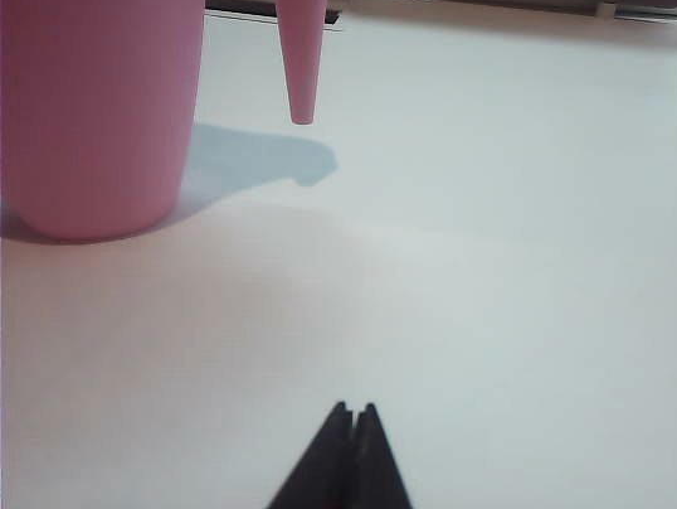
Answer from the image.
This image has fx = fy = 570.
how much left or right till im lined up with the watering can @ 93,69
Measure in inches. -> left 5.4 inches
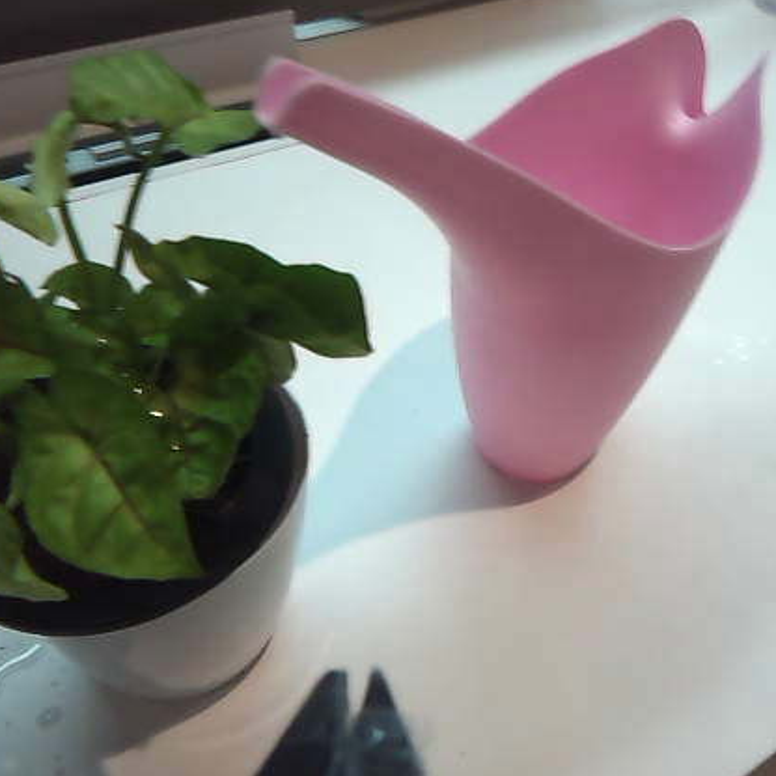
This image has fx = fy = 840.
how much left or right till im lined up with the potted plant @ 109,478
Measure in inches. -> left 3.1 inches
